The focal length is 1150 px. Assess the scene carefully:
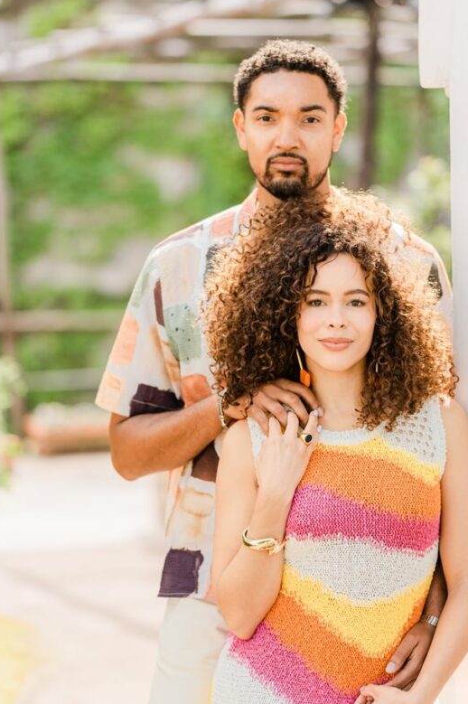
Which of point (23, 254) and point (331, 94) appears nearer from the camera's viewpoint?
point (331, 94)

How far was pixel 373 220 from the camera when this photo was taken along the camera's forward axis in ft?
6.57

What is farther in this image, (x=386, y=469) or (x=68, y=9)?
(x=68, y=9)

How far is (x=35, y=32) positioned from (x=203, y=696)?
1405cm

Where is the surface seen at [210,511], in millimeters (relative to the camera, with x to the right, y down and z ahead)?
(-49, 324, 2349)

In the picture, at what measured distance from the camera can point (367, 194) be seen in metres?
2.22

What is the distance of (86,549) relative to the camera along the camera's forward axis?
787 centimetres

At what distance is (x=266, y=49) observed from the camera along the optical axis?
246cm

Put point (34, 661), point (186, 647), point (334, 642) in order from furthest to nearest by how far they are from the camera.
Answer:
point (34, 661) > point (186, 647) > point (334, 642)

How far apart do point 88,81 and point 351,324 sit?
11899 mm

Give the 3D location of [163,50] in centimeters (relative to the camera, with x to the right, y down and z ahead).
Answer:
(-70, -302, 1143)

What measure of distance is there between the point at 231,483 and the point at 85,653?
3.89 m

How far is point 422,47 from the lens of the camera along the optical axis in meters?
2.25

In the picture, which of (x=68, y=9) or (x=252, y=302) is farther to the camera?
(x=68, y=9)

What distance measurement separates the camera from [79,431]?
41.9ft

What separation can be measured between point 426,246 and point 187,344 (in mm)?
529

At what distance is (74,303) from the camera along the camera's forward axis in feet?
48.9

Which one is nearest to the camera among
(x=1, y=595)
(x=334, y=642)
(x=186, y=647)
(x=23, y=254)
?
(x=334, y=642)

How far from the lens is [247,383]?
2.02 m

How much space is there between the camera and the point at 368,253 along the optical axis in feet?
6.33

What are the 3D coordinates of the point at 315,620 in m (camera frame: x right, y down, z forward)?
(0.13, 0.44, 1.87)

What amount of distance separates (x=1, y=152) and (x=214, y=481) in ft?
38.8

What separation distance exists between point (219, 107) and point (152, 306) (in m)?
12.9
